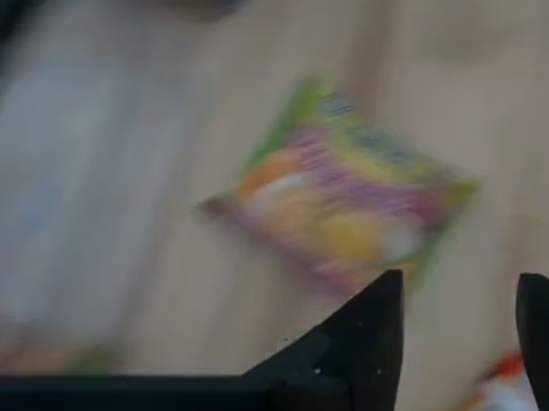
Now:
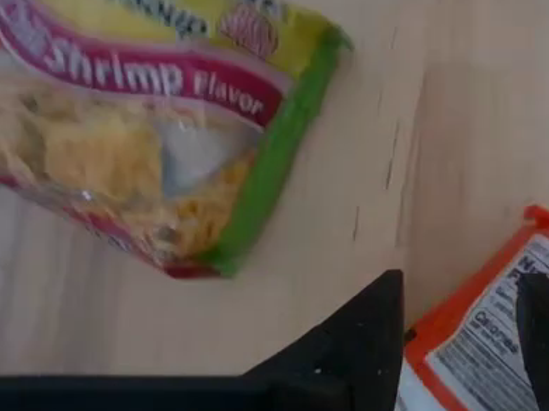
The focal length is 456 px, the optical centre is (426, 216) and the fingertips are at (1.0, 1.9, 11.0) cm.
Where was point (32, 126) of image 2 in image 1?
[312, 219]
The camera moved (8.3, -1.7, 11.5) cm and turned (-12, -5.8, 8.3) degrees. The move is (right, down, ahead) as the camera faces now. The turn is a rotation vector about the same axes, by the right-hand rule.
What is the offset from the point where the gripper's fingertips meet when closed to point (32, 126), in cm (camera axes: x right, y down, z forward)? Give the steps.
Same point in image 1: (312, 219)
Lens distortion: small
Without the rotation = (312, 219) rotated by (12, 5.8, -8.3) degrees = (353, 137)
Shift in x = 353 − 32 = 321 px
Pixels from centre = 353 − 426 = -73 px
Depth = (focal length × move right − pixels from centre × move ahead) ÷ shift = (456 × 8.3 − (-73) × 11.5) ÷ 321 = (3784.8 − (-839.5)) ÷ 321 = 4624.3 ÷ 321 = 14.4 cm
Right of the camera ≈ -12.6 cm
Down from the camera ≈ -2.9 cm
Offset = (right, down, depth) − fingertips = (-12.6, -2.9, 14.4) − (1.0, 1.9, 11.0) = (-13.6, -4.8, 3.4) cm
Between the fingers? no
